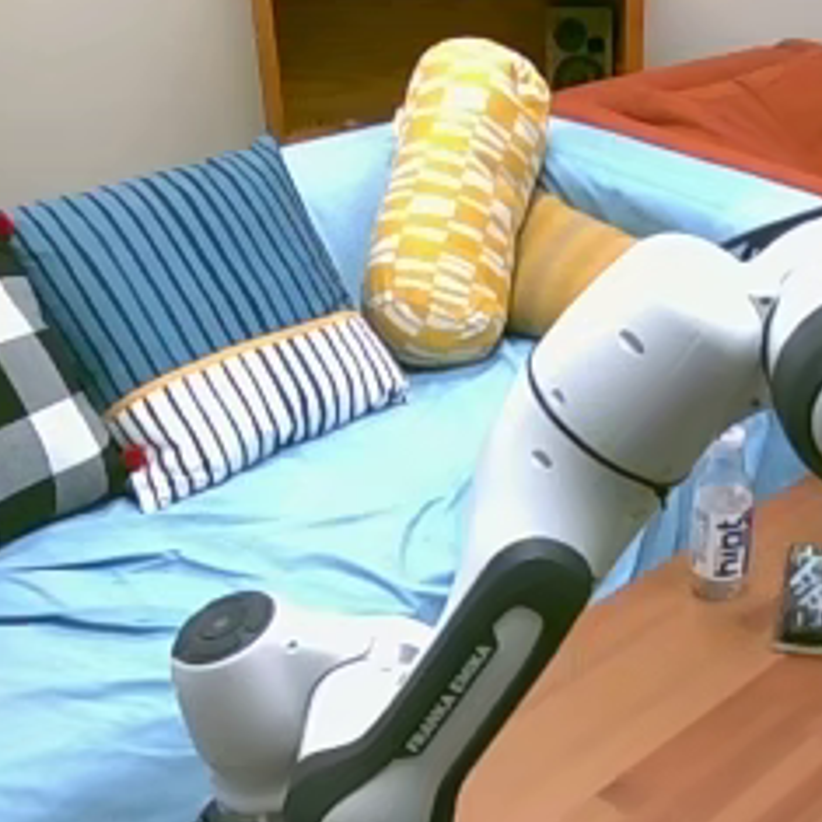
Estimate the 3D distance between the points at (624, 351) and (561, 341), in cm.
4.4
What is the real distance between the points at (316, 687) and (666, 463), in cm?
27.7
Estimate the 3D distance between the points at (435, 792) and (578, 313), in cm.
28.7
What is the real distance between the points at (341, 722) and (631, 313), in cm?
30.1
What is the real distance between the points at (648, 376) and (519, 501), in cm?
10.0
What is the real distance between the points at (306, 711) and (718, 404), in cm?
33.6
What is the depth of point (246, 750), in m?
0.88
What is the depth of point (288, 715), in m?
0.88
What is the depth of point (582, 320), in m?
0.76
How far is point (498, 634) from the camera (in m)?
0.77
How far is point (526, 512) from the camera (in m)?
0.76
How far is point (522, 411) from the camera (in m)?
0.77
